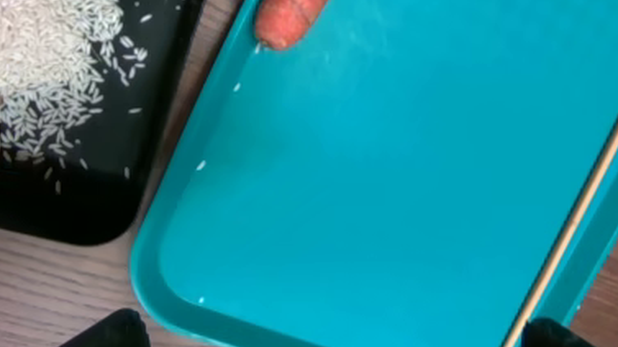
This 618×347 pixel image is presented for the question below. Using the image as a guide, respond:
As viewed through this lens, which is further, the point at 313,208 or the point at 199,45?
the point at 313,208

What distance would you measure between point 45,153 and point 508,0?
28.5 centimetres

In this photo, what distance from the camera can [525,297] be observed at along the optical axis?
0.39 m

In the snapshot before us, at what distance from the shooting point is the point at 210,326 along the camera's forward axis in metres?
0.34

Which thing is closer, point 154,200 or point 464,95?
point 154,200

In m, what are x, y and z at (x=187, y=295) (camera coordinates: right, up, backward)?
(-0.074, -0.075, -0.335)

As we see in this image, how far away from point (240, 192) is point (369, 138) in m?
0.09

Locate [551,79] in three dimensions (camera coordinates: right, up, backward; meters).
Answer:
(0.161, 0.062, -0.342)

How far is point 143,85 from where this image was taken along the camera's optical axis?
294mm

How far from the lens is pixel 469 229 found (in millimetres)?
362

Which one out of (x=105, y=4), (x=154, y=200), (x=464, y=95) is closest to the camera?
(x=105, y=4)

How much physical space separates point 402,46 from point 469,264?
0.525 ft

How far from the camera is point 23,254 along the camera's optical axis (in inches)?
12.18

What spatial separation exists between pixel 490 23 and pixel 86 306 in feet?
0.98

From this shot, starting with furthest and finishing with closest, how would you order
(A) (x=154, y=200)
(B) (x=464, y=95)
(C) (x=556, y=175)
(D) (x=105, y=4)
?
(C) (x=556, y=175)
(B) (x=464, y=95)
(A) (x=154, y=200)
(D) (x=105, y=4)

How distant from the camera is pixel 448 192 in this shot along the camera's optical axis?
0.35 m

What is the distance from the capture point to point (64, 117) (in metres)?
0.29

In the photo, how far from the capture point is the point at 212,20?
29.4cm

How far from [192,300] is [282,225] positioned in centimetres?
7.3

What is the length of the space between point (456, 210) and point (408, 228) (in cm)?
3.5

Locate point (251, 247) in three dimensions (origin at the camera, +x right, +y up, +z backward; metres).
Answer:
(-0.035, -0.046, -0.335)

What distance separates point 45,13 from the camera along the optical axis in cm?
27.3

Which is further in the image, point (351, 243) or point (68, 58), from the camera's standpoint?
point (351, 243)
